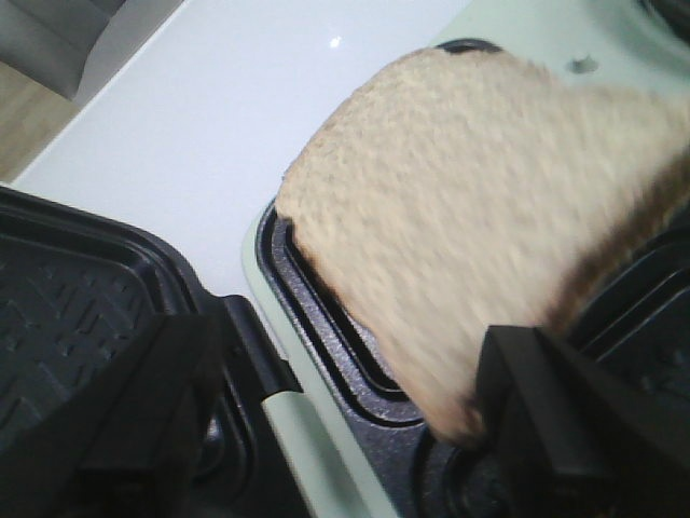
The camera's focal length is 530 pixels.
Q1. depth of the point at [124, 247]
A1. I'd estimate 19.8 cm.

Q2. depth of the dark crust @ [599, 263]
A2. I'd estimate 16.2 cm.

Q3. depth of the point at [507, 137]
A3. I'd estimate 18.4 cm.

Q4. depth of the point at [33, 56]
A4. I'd estimate 111.9 cm.

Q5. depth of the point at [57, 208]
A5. I'd estimate 19.7 cm.

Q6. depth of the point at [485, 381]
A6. I'd estimate 10.7 cm.

